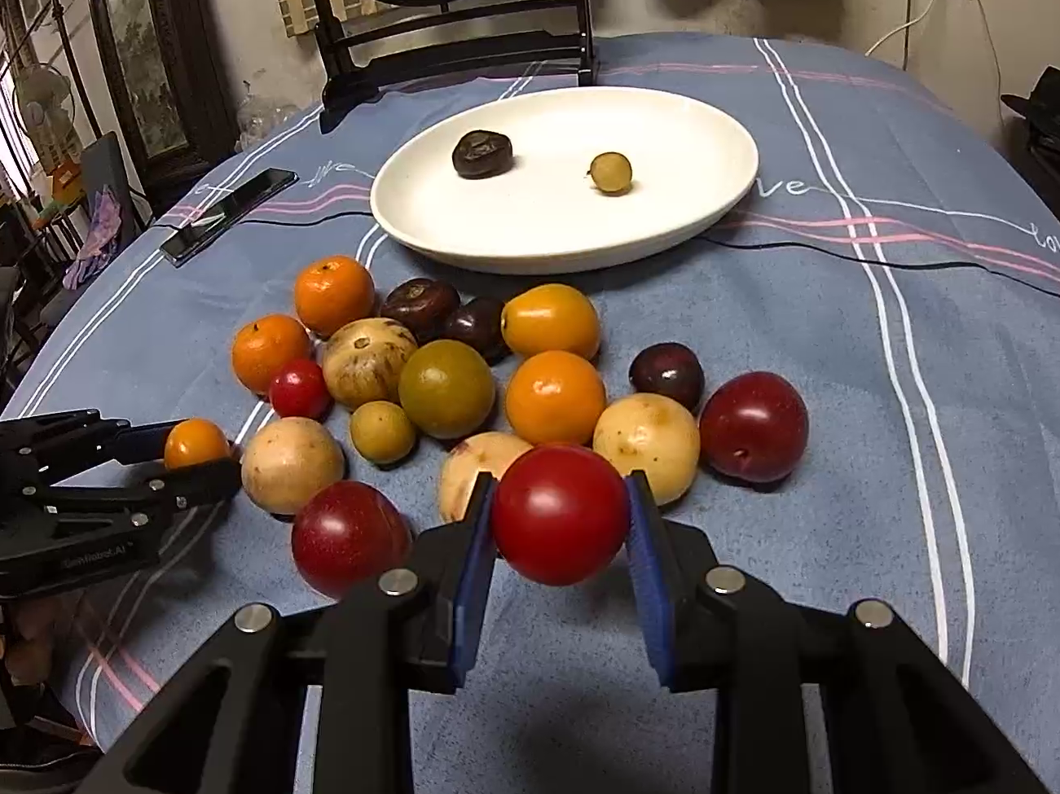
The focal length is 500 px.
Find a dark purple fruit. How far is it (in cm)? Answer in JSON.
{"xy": [667, 370], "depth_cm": 18.3}
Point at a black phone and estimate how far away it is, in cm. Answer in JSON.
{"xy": [196, 234], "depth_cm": 38.1}
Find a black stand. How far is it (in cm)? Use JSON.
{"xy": [350, 83], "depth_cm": 56.7}
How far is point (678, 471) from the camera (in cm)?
15.1
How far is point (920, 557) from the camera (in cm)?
13.3
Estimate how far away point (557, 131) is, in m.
0.381
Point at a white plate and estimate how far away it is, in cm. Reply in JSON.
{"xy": [540, 216], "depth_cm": 30.2}
